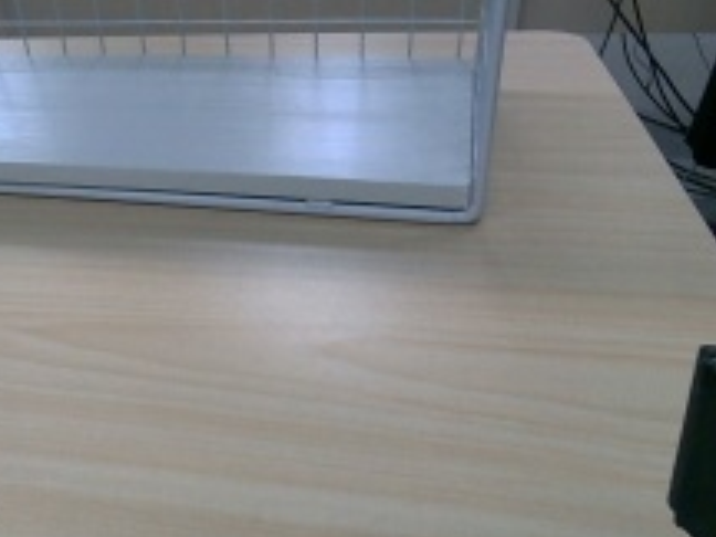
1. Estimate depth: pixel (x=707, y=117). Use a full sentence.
From the lens, pixel (x=707, y=117) is about 1.313 m away.
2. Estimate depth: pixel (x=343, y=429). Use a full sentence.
From the lens, pixel (x=343, y=429) is about 0.187 m away.
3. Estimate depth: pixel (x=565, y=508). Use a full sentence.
From the lens, pixel (x=565, y=508) is about 0.169 m away.
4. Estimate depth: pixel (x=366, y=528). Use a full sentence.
From the lens, pixel (x=366, y=528) is about 0.161 m away.
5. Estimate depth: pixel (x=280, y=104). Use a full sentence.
From the lens, pixel (x=280, y=104) is about 0.380 m away.
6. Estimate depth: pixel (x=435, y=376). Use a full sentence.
From the lens, pixel (x=435, y=376) is about 0.206 m away.
